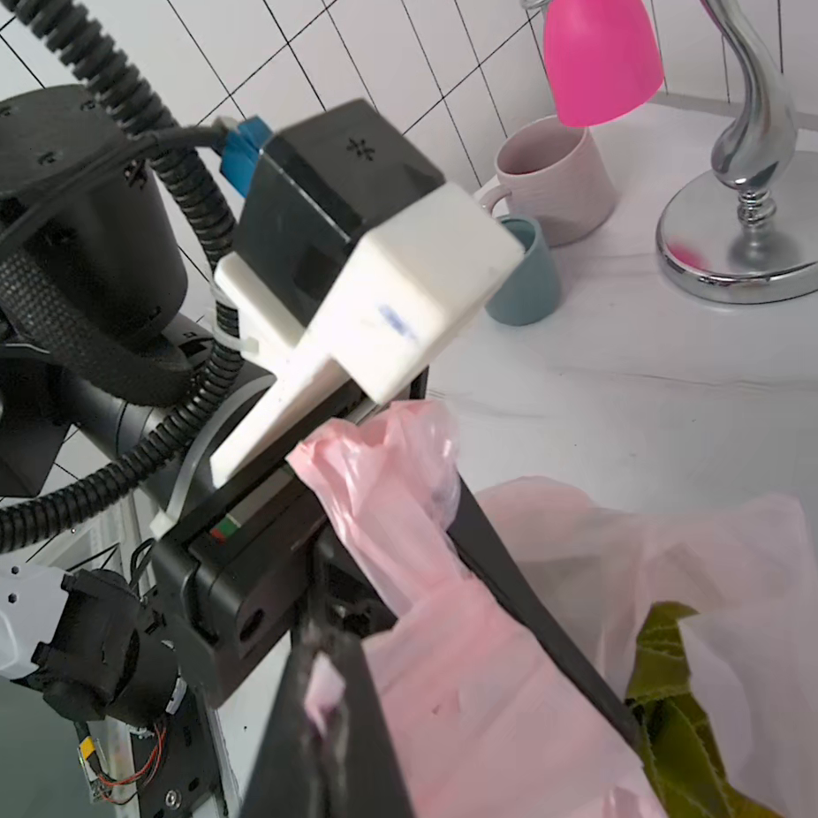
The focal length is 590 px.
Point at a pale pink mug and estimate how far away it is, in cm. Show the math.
Position in the image: (549, 166)
Opposite edges: (499, 149), (612, 210)
Span in the image = √((612 - 499)² + (210 - 149)²) = 128 px
Real span ≈ 12.5 cm
Distance from the camera = focal length · real span / span in the image = 590 · 12.5 / 128 = 57.6 cm
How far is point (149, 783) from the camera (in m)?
0.466
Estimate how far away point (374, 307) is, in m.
0.103
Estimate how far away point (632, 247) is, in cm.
55.8
